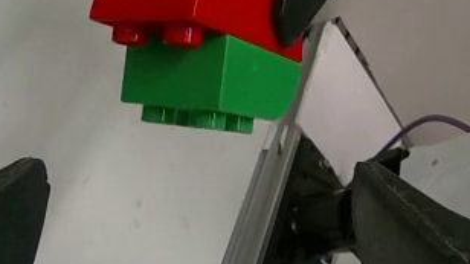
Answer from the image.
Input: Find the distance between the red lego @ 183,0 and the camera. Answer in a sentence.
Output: From the lens, the red lego @ 183,0 is about 13.5 centimeters away.
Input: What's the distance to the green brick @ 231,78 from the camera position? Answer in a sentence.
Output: The green brick @ 231,78 sits 14.4 centimeters from the camera.
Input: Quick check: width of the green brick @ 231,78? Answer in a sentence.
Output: The physical width of the green brick @ 231,78 comes out to 2.2 centimeters.
